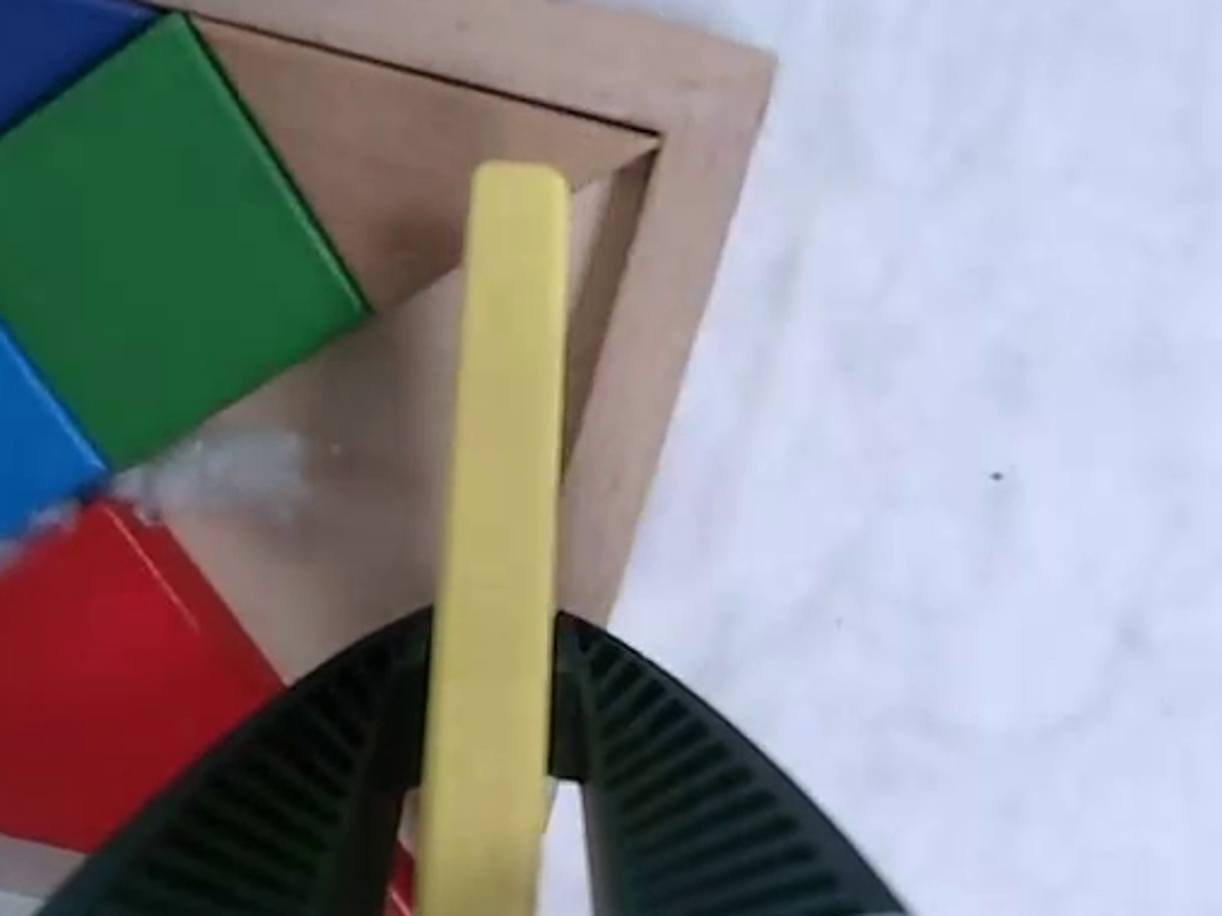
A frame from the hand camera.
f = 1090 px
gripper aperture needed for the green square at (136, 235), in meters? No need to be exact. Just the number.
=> 0.03
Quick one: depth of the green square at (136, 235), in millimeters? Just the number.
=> 114
